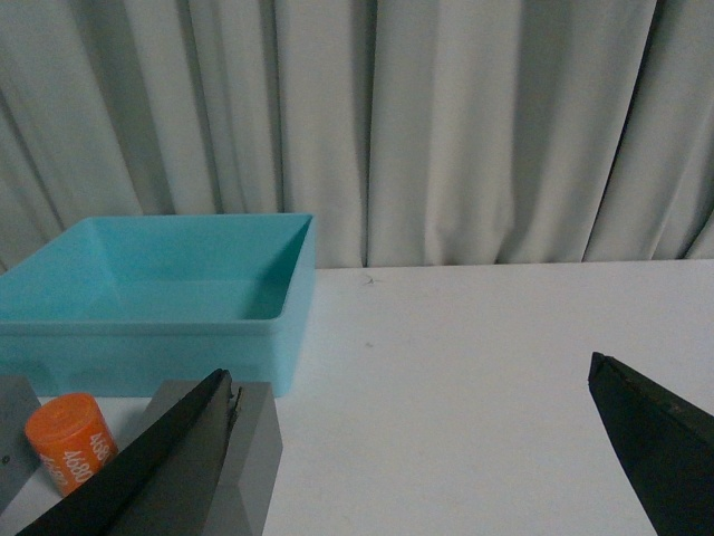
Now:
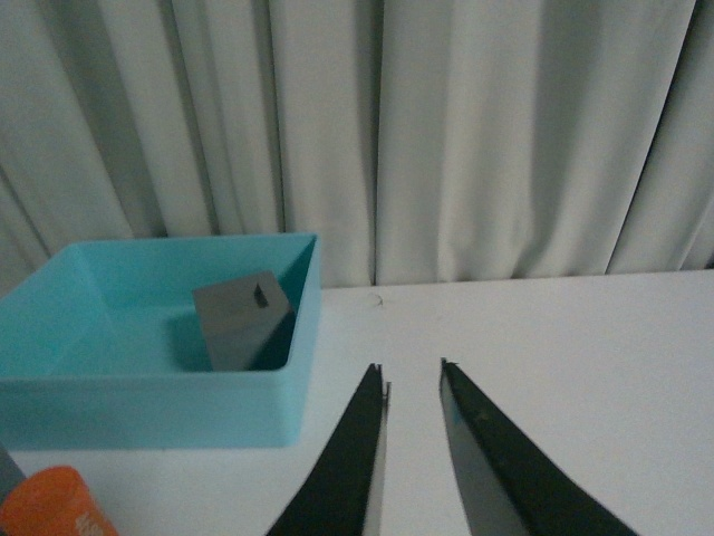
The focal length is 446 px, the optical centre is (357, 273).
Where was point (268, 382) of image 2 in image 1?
[262, 329]
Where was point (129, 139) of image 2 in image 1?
[144, 122]
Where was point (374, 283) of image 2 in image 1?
[365, 264]
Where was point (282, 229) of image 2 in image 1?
[281, 211]
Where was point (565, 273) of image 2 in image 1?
[544, 259]
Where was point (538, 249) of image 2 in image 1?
[518, 237]
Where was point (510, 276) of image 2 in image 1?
[493, 261]
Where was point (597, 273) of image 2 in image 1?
[575, 260]
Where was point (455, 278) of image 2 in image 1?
[442, 262]
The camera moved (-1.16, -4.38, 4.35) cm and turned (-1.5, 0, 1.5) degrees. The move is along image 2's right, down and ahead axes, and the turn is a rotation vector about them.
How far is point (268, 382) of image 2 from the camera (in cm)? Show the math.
In image 1: (262, 329)
Lens distortion: small
Corrected for the turn = (262, 329) rotated by (1.5, 0, -1.5) degrees = (264, 320)
Shift in y = 320 − 382 = -62 px
Pixels from centre = 320 − 273 = 47 px
Depth = (focal length × move down − pixels from centre × move ahead) ÷ shift = (446 × (-4.38) − 47 × 4.35) ÷ (-62) = (-1953.48 − 204.45) ÷ (-62) = -2157.93 ÷ (-62) = 34.8 cm
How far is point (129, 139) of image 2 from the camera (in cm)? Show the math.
In image 1: (144, 122)
Lens distortion: small
Corrected for the turn = (144, 122) rotated by (1.5, 0, -1.5) degrees = (138, 115)
Shift in y = 115 − 139 = -24 px
Pixels from centre = 115 − 273 = -158 px
Depth = (focal length × move down − pixels from centre × move ahead) ÷ shift = (446 × (-4.38) − (-158) × 4.35) ÷ (-24) = (-1953.48 − (-687.3)) ÷ (-24) = -1266.18 ÷ (-24) = 52.8 cm
